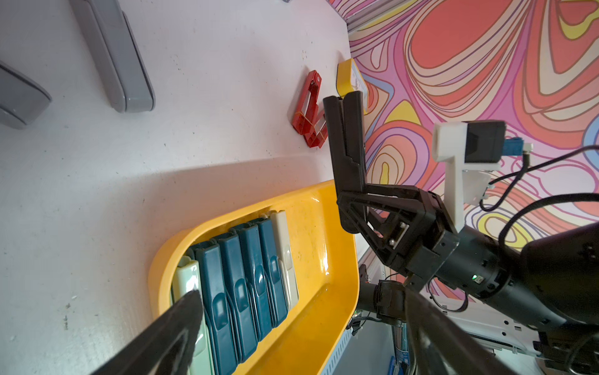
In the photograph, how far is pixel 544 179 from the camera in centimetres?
53.5

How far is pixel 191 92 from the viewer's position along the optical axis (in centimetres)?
24.9

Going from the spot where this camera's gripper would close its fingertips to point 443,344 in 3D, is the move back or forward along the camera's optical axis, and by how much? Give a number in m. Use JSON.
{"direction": "back", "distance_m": 0.025}

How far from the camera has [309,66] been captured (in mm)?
472

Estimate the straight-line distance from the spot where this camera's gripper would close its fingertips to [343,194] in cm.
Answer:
15.2

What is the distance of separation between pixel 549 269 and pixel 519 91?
60.2cm

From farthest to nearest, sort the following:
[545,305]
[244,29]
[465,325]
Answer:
[465,325] > [244,29] > [545,305]

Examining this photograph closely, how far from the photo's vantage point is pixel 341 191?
0.786ft

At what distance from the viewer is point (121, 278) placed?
0.185m

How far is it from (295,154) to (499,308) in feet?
1.074

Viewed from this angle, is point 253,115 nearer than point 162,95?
No

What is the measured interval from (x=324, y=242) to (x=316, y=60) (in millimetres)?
398

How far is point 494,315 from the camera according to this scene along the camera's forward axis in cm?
37.9

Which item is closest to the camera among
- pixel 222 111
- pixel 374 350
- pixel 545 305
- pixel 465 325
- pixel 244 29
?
pixel 545 305

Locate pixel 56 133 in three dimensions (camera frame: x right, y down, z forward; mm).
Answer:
(-188, -36, 161)

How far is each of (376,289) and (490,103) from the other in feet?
1.833

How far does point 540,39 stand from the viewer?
0.502 meters

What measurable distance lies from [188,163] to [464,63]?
2.445 ft

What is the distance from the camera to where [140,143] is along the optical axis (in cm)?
20.4

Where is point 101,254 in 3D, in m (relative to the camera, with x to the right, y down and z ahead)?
(-0.167, 0.055, 0.176)

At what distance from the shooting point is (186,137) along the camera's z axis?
0.240 metres

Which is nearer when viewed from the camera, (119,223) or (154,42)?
(119,223)

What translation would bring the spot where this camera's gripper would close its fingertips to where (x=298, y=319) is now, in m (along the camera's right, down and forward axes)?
(-0.004, 0.172, 0.274)

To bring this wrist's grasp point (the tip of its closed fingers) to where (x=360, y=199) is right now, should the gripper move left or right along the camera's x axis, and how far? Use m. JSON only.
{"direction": "right", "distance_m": 0.065}

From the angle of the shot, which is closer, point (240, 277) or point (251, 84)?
point (240, 277)

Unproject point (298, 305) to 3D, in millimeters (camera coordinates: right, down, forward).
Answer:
(-3, 203, 374)

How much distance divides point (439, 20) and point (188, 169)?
773mm
